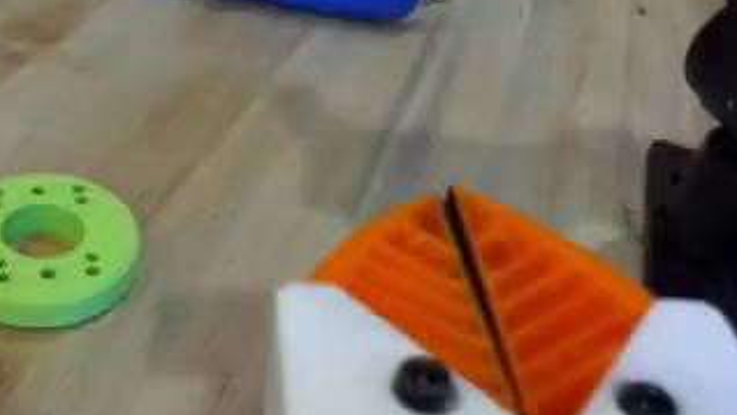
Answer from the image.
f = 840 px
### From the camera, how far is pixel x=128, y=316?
Pixel x=128, y=316 sits about 0.366 m away.

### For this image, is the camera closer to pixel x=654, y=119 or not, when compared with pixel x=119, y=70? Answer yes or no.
No.

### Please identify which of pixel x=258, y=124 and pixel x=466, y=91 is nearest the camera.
Closer: pixel x=258, y=124

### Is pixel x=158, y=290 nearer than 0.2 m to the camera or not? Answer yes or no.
No.

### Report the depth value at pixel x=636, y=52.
Somewhere near 0.716 m.

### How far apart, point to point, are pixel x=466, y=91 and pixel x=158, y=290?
Just about 0.298 m.

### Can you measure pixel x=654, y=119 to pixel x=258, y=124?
About 0.292 m.

